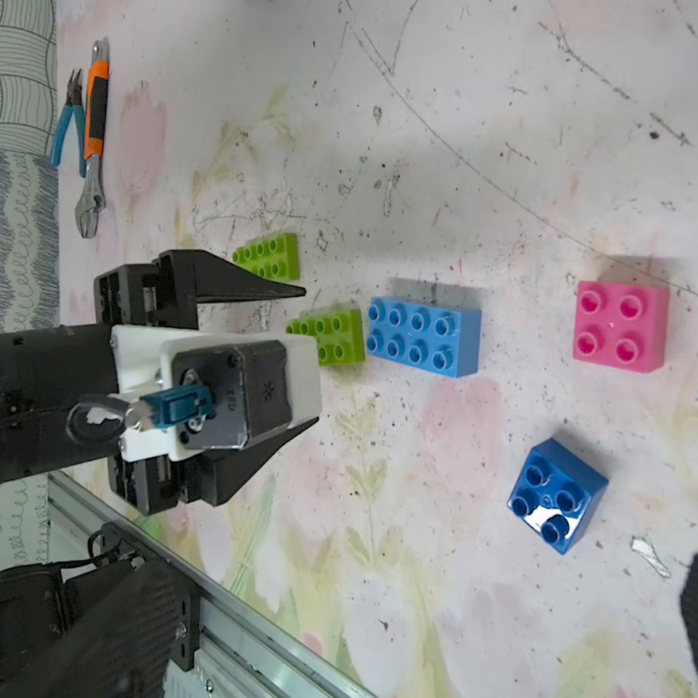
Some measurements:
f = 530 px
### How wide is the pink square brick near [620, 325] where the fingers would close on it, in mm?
36 millimeters

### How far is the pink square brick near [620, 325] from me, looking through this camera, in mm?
213 millimeters

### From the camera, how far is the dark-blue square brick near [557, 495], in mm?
229 millimeters

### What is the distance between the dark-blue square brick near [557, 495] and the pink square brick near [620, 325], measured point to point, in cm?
7.4 centimeters

